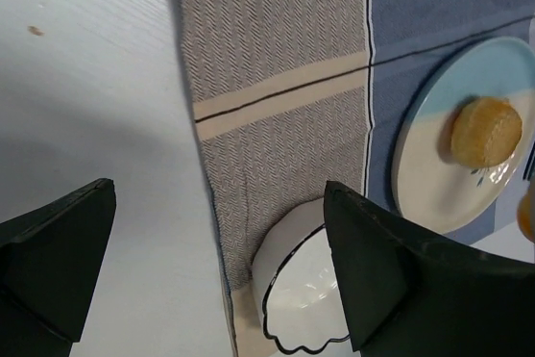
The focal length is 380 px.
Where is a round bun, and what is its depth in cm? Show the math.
Pixel: (486, 132)
Edge pixels: (452, 132), (522, 132)
Apparent span = 522 - 452 = 70 px
Physical span: about 6.6 cm
Depth = focal length * physical span / apparent span = 380 * 6.6 / 70 = 35.8 cm
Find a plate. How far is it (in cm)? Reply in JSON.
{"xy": [440, 194], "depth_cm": 39.1}
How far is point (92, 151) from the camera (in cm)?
22.7
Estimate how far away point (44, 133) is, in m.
0.212
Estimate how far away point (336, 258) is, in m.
0.131
